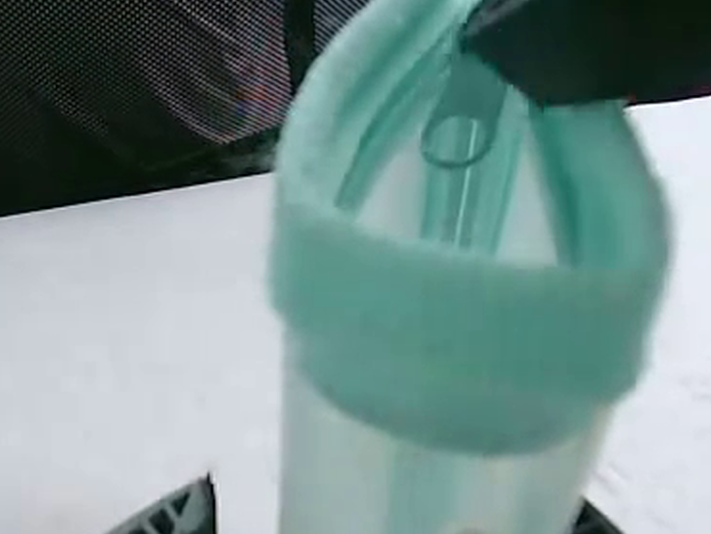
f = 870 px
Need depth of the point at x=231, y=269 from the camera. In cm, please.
Roughly 43.4 cm.
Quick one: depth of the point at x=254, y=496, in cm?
About 31.1 cm from the camera.
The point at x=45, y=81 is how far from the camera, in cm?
Roughly 60.2 cm.
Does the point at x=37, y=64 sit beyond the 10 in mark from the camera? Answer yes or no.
yes
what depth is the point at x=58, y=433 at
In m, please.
Around 0.336 m.
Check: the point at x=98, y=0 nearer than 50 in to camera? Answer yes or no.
yes
